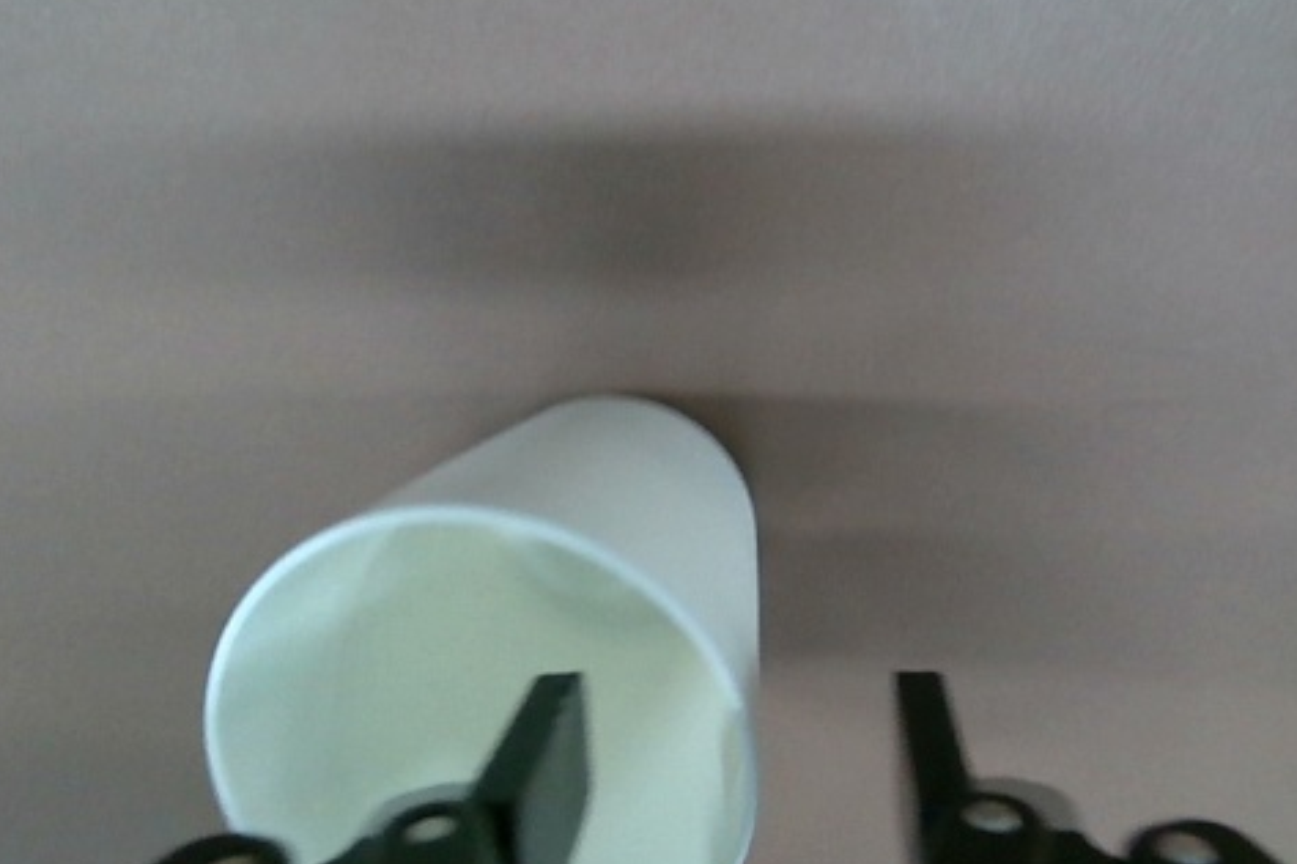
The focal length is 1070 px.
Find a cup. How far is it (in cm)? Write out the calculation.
Position in the image: (585, 544)
Edge pixels: (207, 693), (755, 693)
Size in pixels = 755 - 207 = 548 px
True size ~ 7.5 cm
Distance from the camera = focal length * true size / size in pixels = 1070 * 7.5 / 548 = 14.6 cm
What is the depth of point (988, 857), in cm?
10.8
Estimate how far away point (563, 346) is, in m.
0.208
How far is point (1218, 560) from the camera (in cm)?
20.9
